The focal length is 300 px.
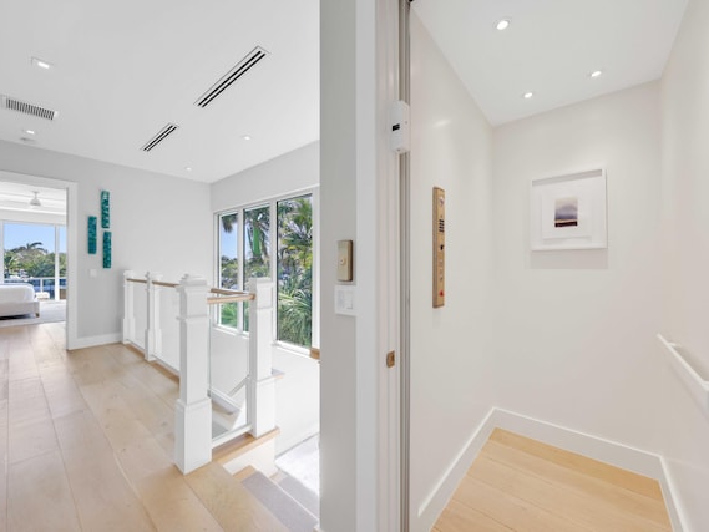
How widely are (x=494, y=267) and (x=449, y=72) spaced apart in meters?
1.34

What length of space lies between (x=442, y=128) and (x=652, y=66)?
1199 mm

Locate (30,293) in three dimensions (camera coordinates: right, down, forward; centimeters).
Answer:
(-661, 56, 632)

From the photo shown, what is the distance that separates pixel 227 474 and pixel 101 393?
1827 millimetres

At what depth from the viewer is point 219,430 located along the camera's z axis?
2495 millimetres

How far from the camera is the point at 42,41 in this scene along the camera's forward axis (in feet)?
6.70

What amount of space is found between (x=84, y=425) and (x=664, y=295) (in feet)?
12.5

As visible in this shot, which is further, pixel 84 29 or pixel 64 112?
pixel 64 112

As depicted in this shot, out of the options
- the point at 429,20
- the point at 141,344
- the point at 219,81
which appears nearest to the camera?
the point at 429,20

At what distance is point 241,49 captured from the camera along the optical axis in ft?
6.68

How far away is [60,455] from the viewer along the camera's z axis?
1.86 m

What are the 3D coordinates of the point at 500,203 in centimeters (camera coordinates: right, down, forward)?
(109, -46, 219)

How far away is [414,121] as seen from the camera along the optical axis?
127 cm

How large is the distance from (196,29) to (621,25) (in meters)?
2.29

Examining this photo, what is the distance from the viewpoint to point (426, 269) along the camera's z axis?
4.49ft

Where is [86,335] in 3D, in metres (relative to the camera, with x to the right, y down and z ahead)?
(-3.62, 0.95, 4.17)

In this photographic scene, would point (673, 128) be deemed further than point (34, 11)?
No

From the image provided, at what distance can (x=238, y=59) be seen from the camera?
2.14m

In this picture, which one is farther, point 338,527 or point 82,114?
point 82,114

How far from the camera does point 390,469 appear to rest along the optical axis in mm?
1020

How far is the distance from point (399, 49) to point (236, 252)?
4625 mm

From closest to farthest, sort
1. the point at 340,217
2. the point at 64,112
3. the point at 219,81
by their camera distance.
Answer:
the point at 340,217 → the point at 219,81 → the point at 64,112

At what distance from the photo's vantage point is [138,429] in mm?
2148
